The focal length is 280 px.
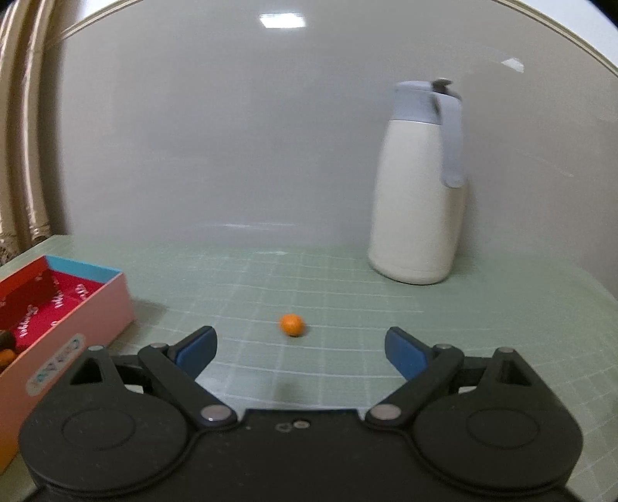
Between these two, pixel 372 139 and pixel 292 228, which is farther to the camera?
pixel 292 228

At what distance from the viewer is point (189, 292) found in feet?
1.071

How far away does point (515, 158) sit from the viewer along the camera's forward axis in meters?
0.384

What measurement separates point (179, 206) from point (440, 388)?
529 millimetres

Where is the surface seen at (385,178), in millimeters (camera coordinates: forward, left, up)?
(343, -104, 107)

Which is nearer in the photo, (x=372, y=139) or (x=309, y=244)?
(x=372, y=139)

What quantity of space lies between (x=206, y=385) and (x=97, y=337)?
11.5 centimetres

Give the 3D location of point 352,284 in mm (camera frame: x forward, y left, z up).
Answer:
(362, -62, -27)

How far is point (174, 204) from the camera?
49.8 centimetres

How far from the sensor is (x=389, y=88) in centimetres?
38.0

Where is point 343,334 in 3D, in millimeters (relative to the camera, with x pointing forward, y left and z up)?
(269, -38, -70)

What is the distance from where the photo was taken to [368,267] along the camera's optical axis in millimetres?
409

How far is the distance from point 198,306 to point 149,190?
1.073ft

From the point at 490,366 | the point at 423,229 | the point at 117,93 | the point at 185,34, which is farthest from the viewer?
the point at 117,93

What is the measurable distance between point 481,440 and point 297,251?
16.39 inches

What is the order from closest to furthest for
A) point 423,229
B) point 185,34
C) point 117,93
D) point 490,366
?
point 490,366 < point 423,229 < point 185,34 < point 117,93

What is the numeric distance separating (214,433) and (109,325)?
24.3 centimetres

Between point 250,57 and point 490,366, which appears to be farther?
point 250,57

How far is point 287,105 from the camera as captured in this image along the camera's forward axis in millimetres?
411

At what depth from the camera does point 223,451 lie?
0.044 metres

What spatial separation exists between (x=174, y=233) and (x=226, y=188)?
146 millimetres

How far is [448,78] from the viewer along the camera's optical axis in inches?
13.96

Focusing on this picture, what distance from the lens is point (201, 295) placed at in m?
0.323
